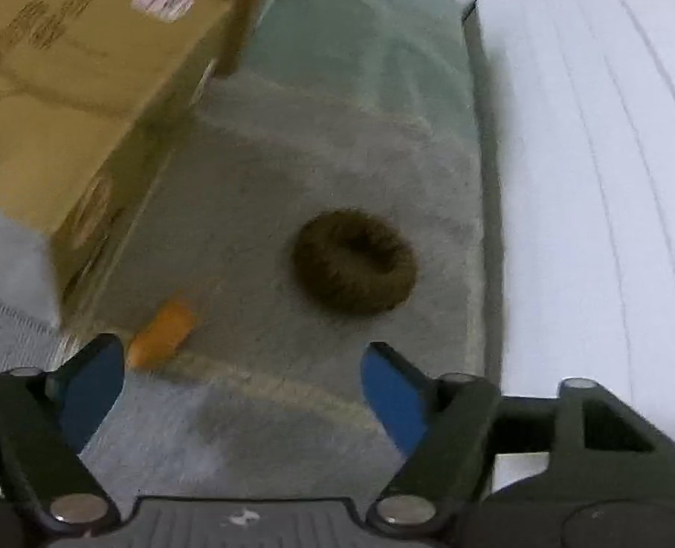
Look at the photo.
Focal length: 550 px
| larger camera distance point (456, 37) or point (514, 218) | point (456, 37) |
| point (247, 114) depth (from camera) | 244 mm |
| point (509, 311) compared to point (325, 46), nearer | point (509, 311) |
